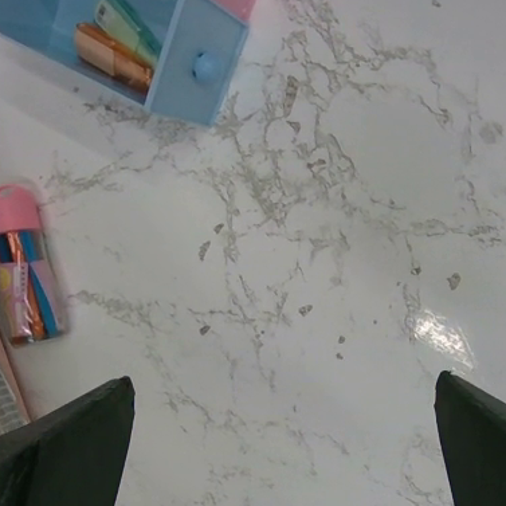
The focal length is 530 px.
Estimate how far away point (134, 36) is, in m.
0.38
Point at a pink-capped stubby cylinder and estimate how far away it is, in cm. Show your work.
Position in the image: (28, 291)
Edge pixels: (7, 185), (37, 340)
Size in the image = sqrt((37 - 7)**2 + (340 - 185)**2) = 158 px
Physical size ~ 13.0 cm
Depth = focal length * physical size / size in the image = 530 * 13.0 / 158 = 43.6 cm
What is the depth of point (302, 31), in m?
0.35
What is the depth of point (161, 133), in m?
0.40
